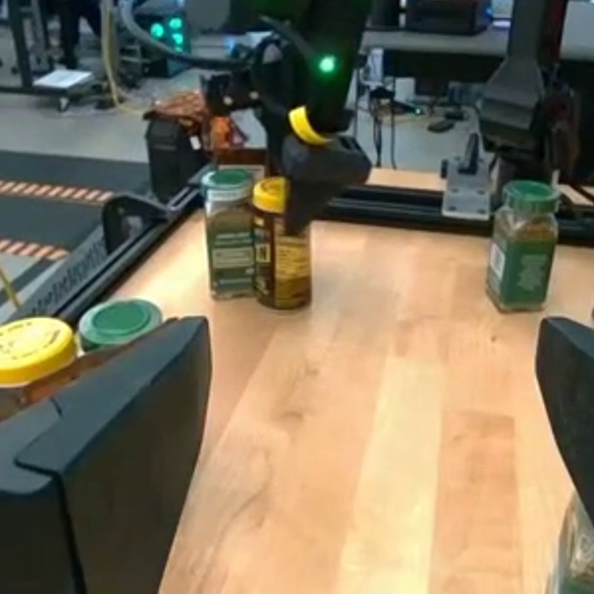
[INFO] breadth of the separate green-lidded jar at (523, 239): 0.05 m
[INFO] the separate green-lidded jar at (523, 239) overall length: 0.11 m
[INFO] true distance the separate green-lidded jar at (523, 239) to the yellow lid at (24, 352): 0.38 m
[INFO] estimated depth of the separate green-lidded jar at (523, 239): 0.52 m
